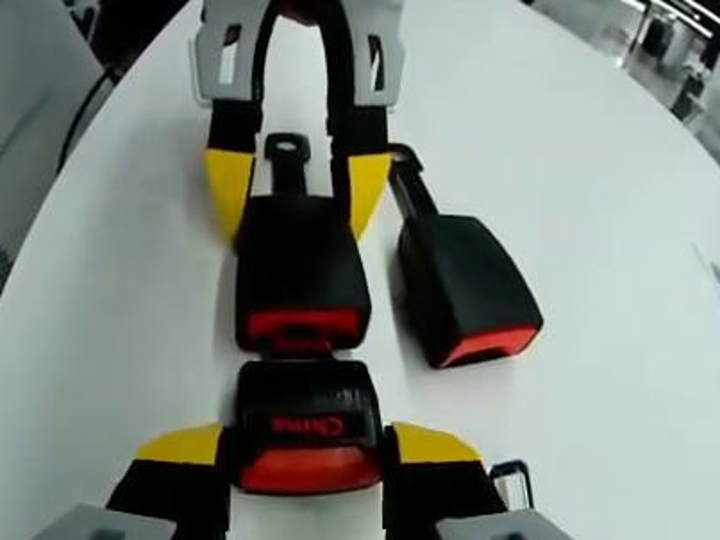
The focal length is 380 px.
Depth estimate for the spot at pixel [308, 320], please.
13.8 centimetres.
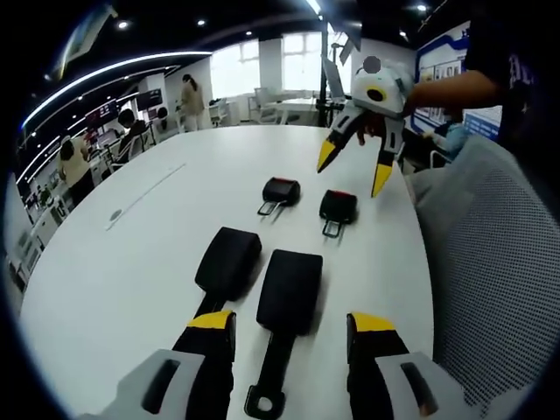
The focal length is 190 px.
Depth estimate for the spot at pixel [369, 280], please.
18.5 centimetres.
